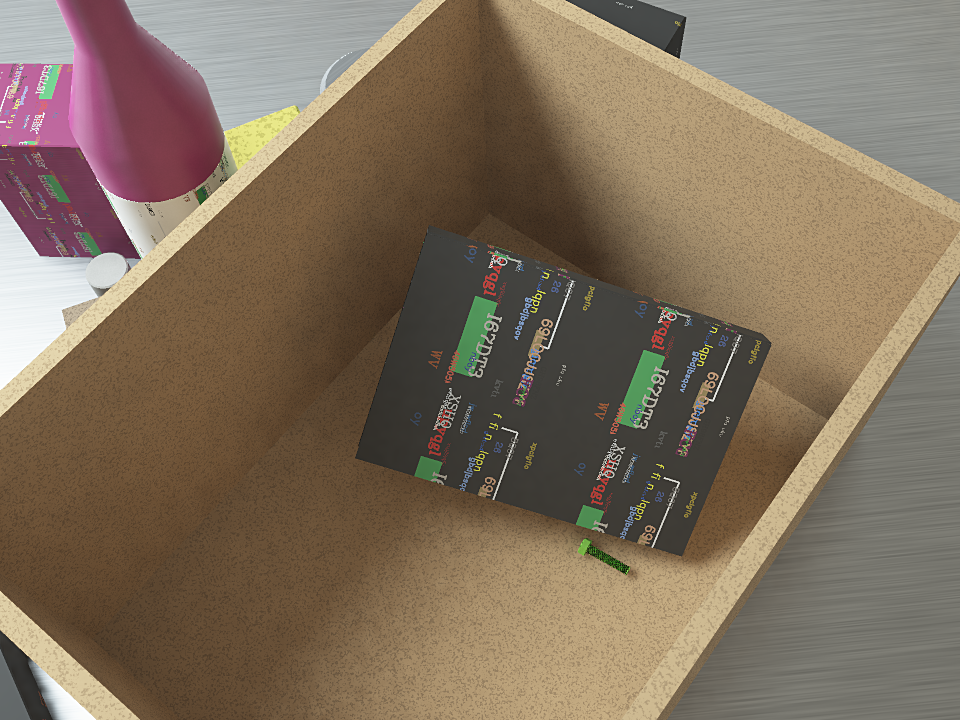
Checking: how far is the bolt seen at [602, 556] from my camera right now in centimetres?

The camera is 64 cm from the bolt seen at [602, 556].

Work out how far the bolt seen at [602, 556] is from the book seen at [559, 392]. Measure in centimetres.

The distance is about 11 cm.

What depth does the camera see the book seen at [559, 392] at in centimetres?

Estimated at 60 cm.

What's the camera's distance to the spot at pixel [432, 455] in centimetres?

Looks like 61 cm.

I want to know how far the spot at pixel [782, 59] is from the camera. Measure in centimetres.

It's roughly 84 cm from the lens.

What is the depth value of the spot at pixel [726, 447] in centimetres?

The camera is 61 cm from the spot at pixel [726, 447].

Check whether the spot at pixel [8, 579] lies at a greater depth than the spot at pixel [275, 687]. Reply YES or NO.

NO.

